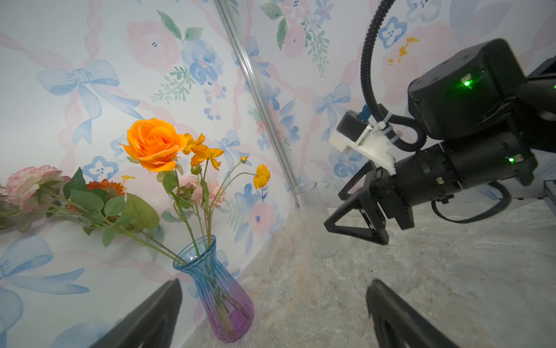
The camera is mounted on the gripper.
- in-hand camera vertical offset from the gripper axis to the orange rose @ (155, 140): Up: 0.015m.
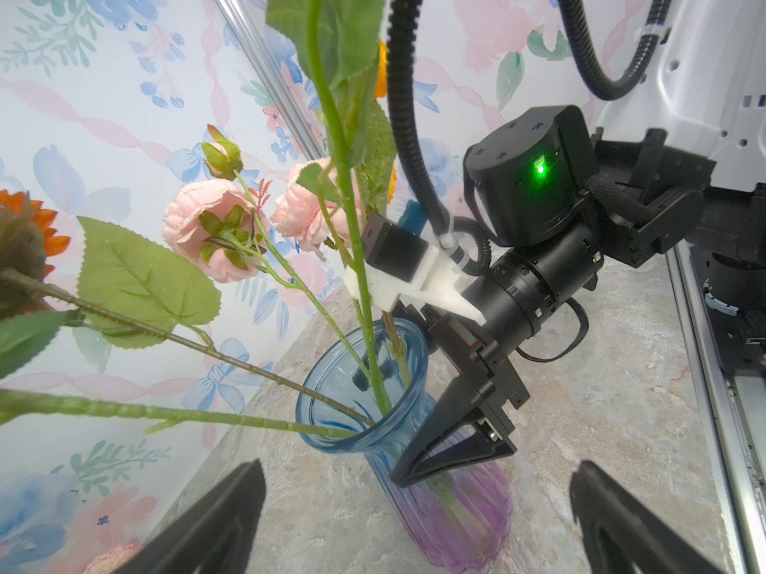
- in-hand camera vertical offset from the gripper axis to the pink ruffled flower @ (196, 204): Up: 0.041m.
